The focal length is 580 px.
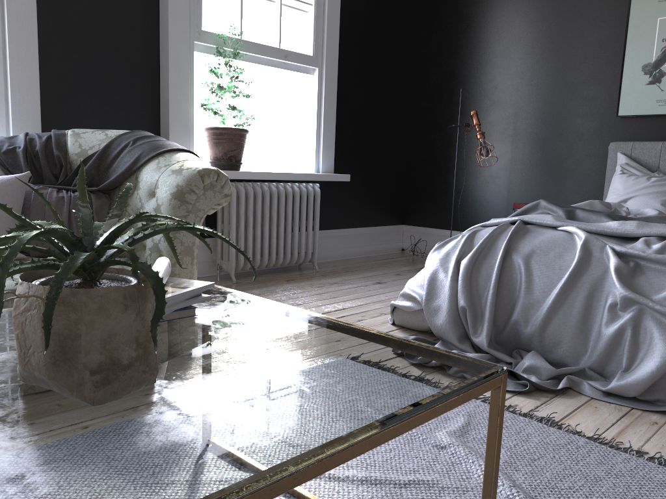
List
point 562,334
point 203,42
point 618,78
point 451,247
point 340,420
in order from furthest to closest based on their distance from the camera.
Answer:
point 618,78, point 203,42, point 451,247, point 562,334, point 340,420

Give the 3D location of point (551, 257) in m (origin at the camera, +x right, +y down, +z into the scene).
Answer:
(1.13, -0.02, 2.99)

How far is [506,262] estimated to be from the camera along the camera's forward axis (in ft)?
10.2

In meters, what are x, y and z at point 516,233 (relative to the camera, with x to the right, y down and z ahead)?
(1.03, -0.15, 3.24)

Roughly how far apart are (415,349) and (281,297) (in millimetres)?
3034

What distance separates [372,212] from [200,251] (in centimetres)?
231

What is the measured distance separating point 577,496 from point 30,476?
159 centimetres

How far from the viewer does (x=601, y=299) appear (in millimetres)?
2754

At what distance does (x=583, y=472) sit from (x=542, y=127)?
448 centimetres

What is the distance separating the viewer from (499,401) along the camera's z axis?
1.19 metres

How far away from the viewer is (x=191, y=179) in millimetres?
2878

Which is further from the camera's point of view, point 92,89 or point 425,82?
point 425,82

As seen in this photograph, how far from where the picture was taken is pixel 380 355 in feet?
4.06

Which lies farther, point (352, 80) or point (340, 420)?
point (352, 80)

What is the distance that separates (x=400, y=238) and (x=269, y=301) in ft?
17.6

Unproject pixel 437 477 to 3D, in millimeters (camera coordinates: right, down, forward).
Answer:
(330, 683, 1820)

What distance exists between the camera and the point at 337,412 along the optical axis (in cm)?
93

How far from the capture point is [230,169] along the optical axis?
4.71 meters

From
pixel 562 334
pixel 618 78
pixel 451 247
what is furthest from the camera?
pixel 618 78

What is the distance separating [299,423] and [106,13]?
13.4 ft

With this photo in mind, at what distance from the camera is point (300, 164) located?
590 centimetres

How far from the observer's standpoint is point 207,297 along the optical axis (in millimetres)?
1518

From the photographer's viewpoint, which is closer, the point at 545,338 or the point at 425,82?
the point at 545,338
